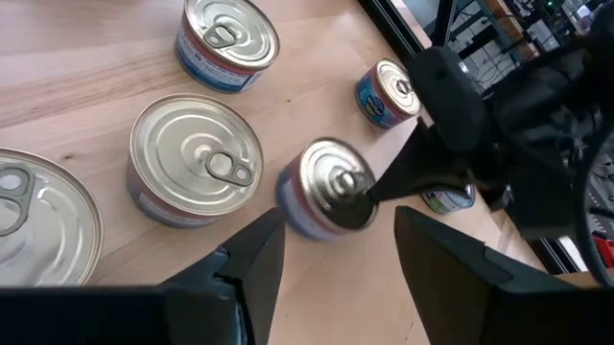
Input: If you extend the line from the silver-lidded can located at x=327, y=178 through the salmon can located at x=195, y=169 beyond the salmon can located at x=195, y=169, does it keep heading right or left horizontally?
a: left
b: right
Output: a
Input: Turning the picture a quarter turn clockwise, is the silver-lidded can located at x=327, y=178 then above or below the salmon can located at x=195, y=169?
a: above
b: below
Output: b
